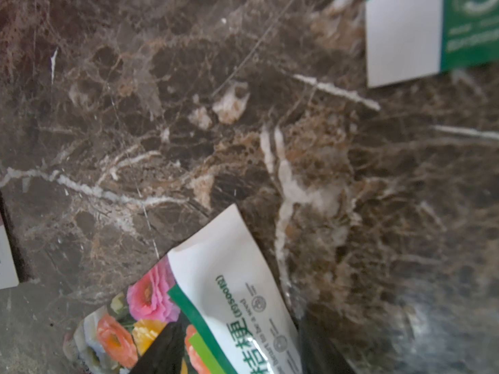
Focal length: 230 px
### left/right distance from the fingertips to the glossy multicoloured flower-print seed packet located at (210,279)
13 millimetres left

